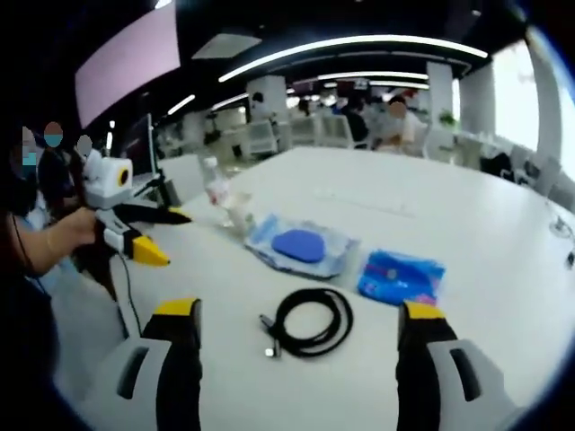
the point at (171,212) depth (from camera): 26 centimeters
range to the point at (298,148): 114 centimeters
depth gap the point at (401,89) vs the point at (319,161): 272 centimeters
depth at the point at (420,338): 6 centimeters
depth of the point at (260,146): 298 centimeters
